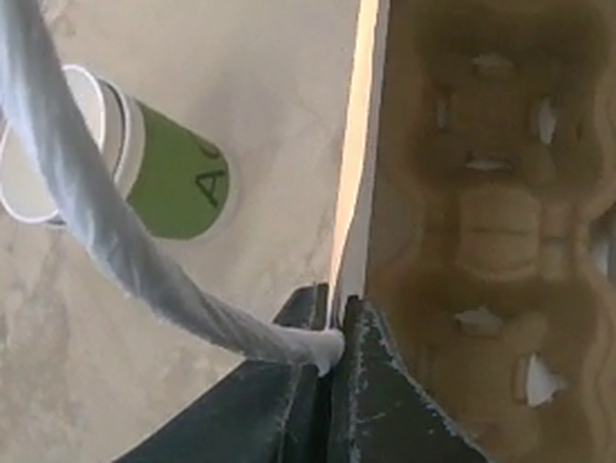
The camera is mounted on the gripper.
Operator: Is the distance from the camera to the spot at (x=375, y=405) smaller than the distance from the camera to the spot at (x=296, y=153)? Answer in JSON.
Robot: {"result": true}
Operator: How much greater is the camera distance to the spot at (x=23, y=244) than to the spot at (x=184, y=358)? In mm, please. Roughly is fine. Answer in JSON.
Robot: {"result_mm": 123}
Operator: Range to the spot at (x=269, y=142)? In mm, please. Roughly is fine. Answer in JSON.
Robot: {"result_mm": 560}
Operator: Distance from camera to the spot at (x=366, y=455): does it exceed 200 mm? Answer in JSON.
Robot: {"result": false}
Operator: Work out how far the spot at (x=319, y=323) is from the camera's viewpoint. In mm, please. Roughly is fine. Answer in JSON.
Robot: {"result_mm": 128}
